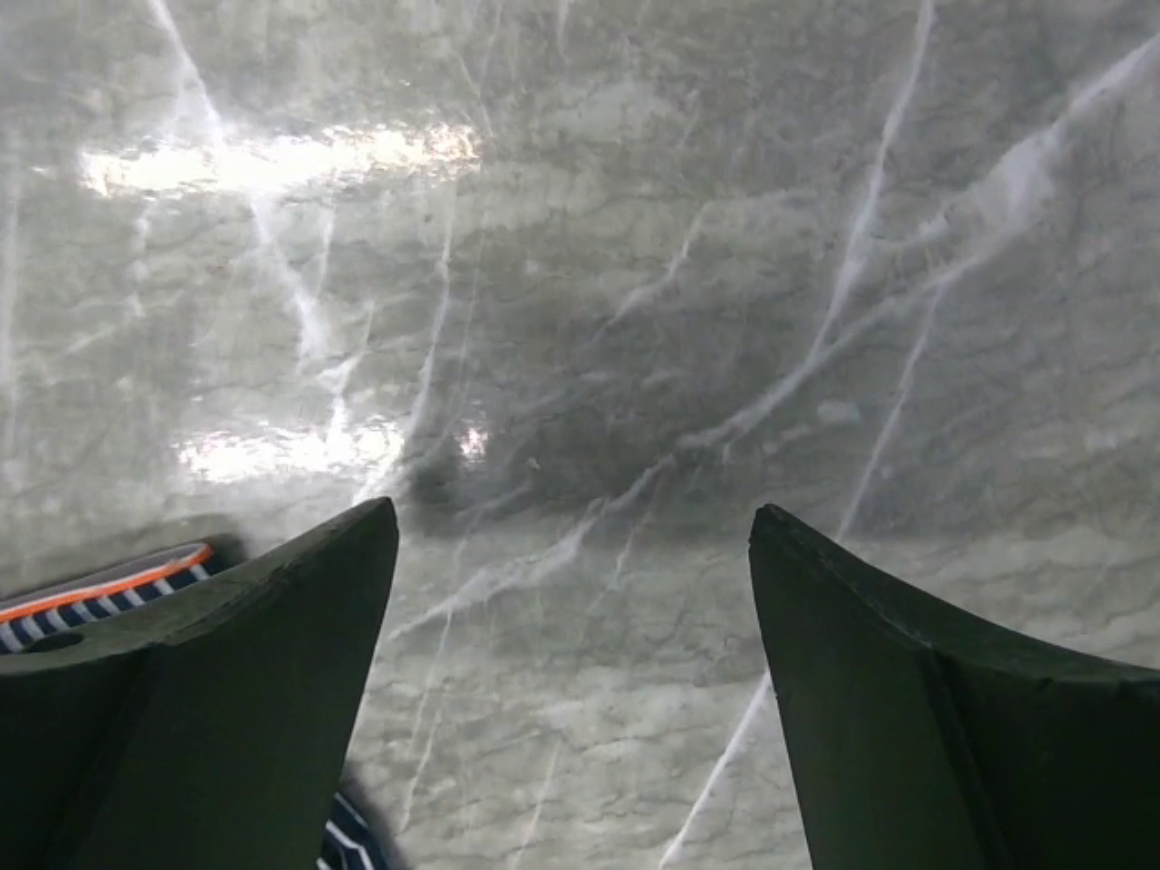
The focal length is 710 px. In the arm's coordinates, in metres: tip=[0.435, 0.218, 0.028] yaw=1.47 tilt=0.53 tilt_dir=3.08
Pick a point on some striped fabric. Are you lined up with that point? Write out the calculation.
Striped fabric: at (106, 593)
Going straight down, the gripper lands at: (571, 498)
Error right in the picture: about -0.101 m
Error up in the picture: about -0.017 m
Picture right, in the arm's axes = (cos(yaw), sin(yaw)) = (cos(1.47), sin(1.47)) = (0.101, 0.995)
Picture up, in the arm's axes = (-sin(yaw), cos(yaw)) = (-0.995, 0.101)
Move = error right * picture right + error up * picture up = -0.101 * (0.101, 0.995) + (-0.017) * (-0.995, 0.101) = (0.007, -0.102) m
New position = tip + move = (0.435, 0.218) + (0.007, -0.102) = (0.442, 0.116) m
Length of the move = sqrt(0.007^2 + (-0.102)^2) = 0.102 m
Lined up (within 0.02 m)? 0.102 >= 0.02, so no
